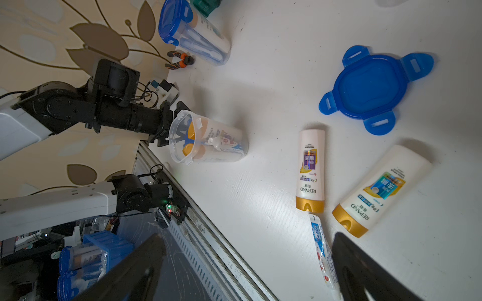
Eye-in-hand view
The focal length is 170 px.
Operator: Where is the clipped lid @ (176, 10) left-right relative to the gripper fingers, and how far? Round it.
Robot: 13 cm left.
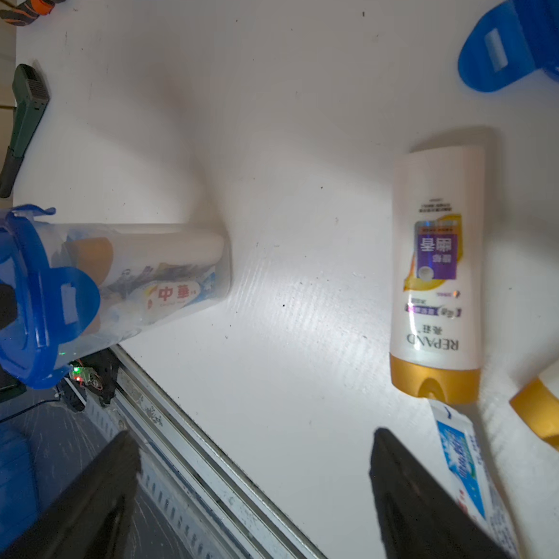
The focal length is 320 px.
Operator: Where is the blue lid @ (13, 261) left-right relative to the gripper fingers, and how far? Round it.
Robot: 11 cm left.
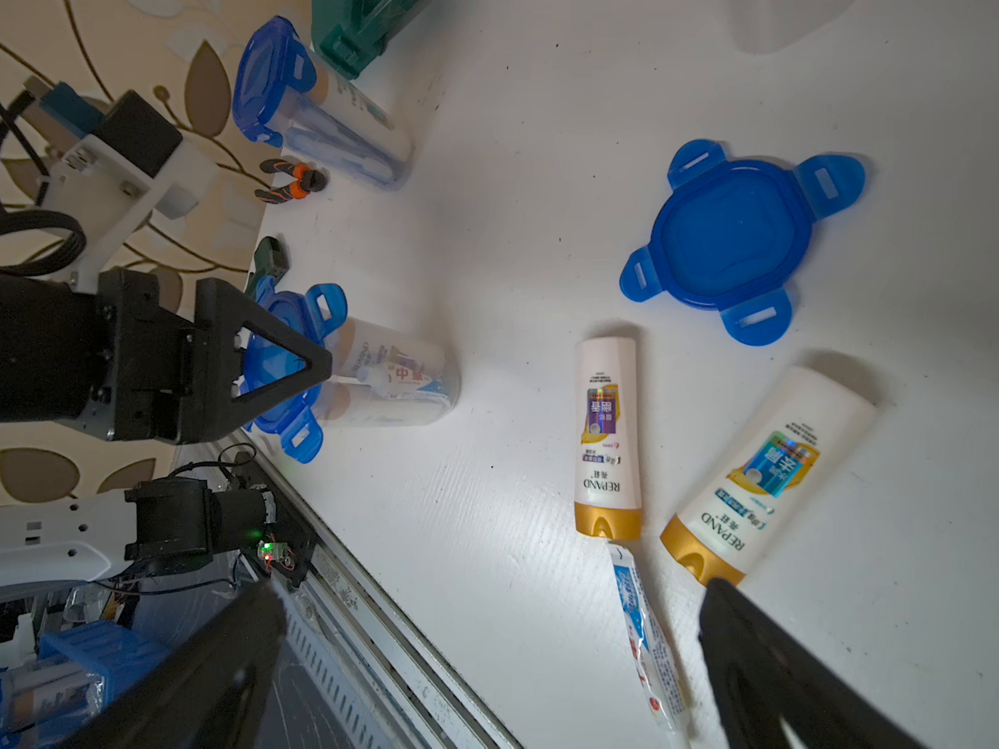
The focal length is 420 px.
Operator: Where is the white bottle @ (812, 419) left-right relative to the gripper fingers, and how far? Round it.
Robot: 16 cm right.
